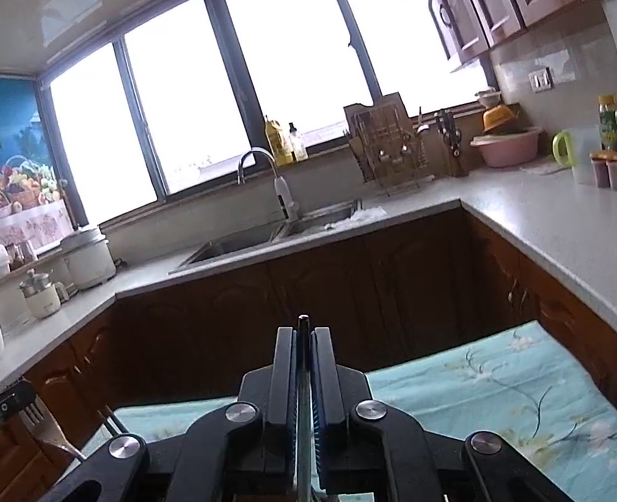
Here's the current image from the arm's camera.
From where the picture was taken, the surface at (566, 339) is about 0.58 m away.
Seen from the camera, the surface at (306, 205) lies at a depth of 1.82 m.
In the depth comparison of the surface at (471, 201) and the surface at (197, 269), the closer one is the surface at (471, 201).
Measured from the camera, the surface at (612, 271) is 0.45 m away.
The camera sees the surface at (113, 375) at a depth of 1.31 m.
From the look of it, the surface at (148, 180) is 2.06 m from the camera.
